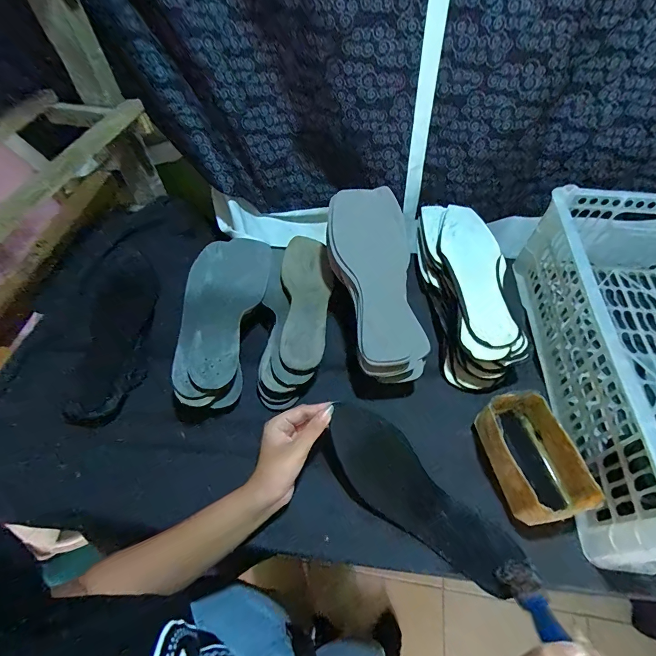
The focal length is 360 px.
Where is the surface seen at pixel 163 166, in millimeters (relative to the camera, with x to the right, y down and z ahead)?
(-339, -332, 735)

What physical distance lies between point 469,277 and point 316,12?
436mm

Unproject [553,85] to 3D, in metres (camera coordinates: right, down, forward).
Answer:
(0.346, -0.371, 0.547)

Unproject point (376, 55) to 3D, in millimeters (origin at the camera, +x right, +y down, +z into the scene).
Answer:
(72, -401, 526)

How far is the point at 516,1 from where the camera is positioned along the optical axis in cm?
47.6

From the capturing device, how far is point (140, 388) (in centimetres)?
46.9

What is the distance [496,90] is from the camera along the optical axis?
551mm

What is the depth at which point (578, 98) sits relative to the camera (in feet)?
1.865

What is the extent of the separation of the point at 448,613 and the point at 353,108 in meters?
1.324

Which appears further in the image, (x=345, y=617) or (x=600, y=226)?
(x=345, y=617)

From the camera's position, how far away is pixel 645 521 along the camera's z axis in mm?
306

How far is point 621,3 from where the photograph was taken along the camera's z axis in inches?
18.78

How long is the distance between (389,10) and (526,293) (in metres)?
0.449

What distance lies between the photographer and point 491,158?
63.2 centimetres

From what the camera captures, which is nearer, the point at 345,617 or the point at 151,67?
the point at 151,67

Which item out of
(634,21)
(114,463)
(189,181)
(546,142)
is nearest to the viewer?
(114,463)

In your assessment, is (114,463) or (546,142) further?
(546,142)

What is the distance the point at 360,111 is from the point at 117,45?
0.351m

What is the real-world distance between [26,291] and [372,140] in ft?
2.066

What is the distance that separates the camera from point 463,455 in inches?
17.14

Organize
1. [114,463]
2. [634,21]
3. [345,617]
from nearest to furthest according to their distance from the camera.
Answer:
1. [114,463]
2. [634,21]
3. [345,617]

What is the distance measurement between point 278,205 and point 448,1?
41.7 cm

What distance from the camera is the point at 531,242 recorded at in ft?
1.813
